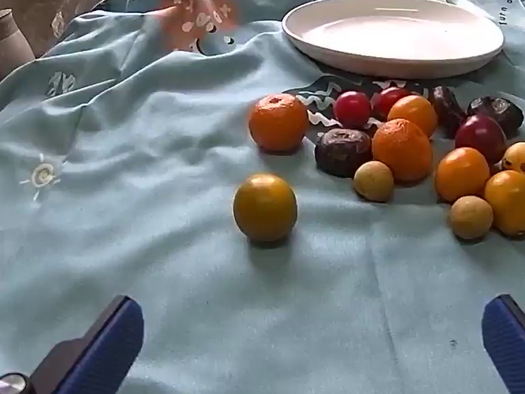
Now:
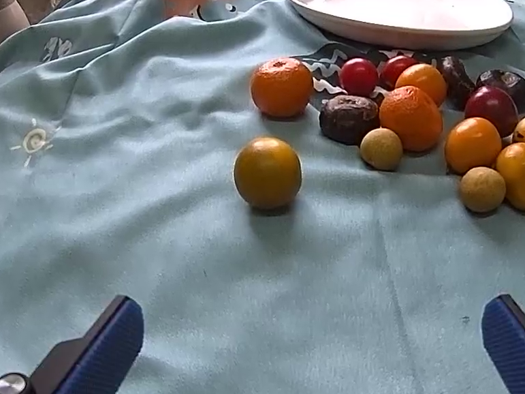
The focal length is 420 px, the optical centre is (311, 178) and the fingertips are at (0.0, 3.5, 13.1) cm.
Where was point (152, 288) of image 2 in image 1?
[158, 318]
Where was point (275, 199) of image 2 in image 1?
[272, 232]
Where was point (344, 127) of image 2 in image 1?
[338, 160]
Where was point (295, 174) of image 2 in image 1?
[291, 208]
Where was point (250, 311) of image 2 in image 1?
[250, 338]
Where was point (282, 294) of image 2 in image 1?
[280, 322]
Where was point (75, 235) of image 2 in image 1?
[85, 268]
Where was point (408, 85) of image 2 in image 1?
[399, 117]
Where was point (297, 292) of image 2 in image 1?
[294, 320]
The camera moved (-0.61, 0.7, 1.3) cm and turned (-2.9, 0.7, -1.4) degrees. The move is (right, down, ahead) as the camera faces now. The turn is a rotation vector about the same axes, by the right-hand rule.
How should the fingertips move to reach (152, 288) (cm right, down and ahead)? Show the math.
Match in image 1: (158, 318)
Lens distortion: too large to triangulate
Depth ≈ 19.6 cm
Right of the camera ≈ -8.0 cm
Down from the camera ≈ 5.6 cm
Offset = (right, down, depth) - fingertips = (-8.0, 5.6, 19.6) - (0.0, 3.5, 13.1) = (-8.0, 2.1, 6.5) cm
Between the fingers? no
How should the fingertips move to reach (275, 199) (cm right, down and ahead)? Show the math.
Match in image 1: (272, 232)
Lens distortion: small
Corrected for the turn = (272, 232) rotated by (2.9, -0.7, 1.4) degrees = (266, 210)
Parallax in y = 210 - 199 = 11 px
Pixels from centre = 210 - 178 = 32 px
Depth = (focal length * move down - pixels from centre * move ahead) / parallax = (420 * 0.7 - 32 * 1.3) / 11 = (294 - 41.6) / 11 = 252.4 / 11 = 22.9 cm
Right of the camera = (x - centre x) * depth / focal length = (275 - 311) * 22.9 / 420 = -2.0 cm
Down from the camera = (y - centre y) * depth / focal length = (199 - 178) * 22.9 / 420 = 1.1 cm
Offset = (right, down, depth) - fingertips = (-2.0, 1.1, 22.9) - (0.0, 3.5, 13.1) = (-2.0, -2.4, 9.8) cm
Between the fingers? no
